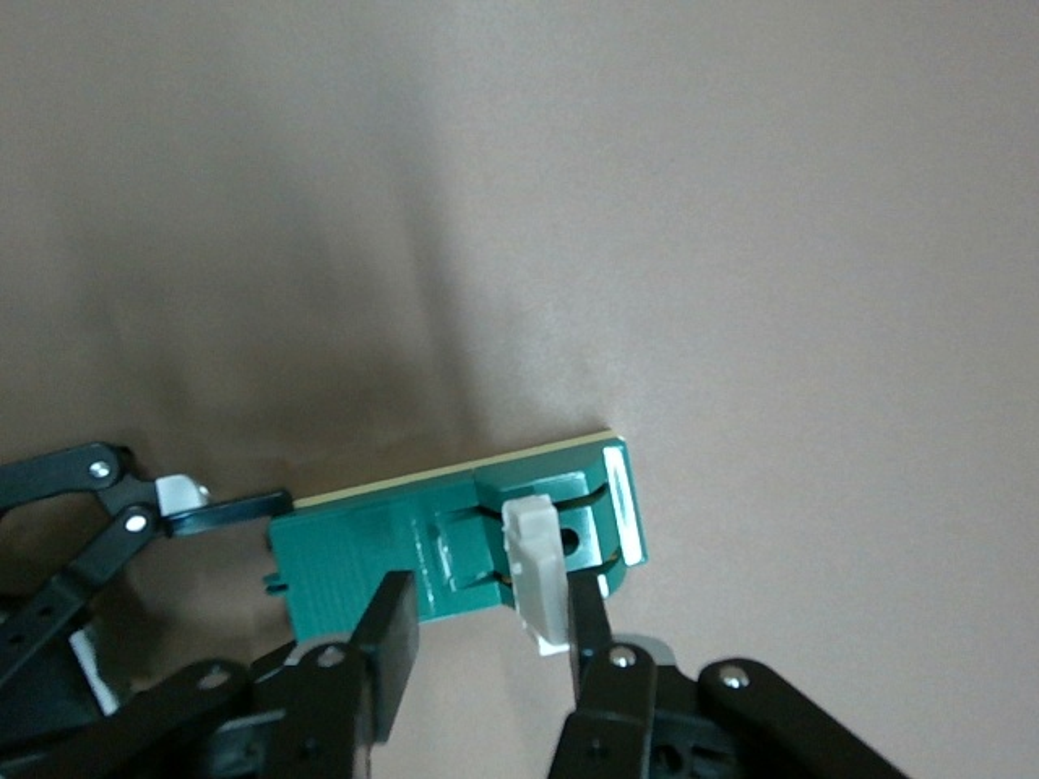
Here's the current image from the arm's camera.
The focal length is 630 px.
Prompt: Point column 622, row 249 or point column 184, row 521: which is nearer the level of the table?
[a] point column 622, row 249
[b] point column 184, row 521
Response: a

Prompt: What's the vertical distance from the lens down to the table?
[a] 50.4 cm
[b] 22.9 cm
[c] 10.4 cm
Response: b

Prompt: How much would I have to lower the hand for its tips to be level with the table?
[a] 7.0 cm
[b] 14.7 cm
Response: a

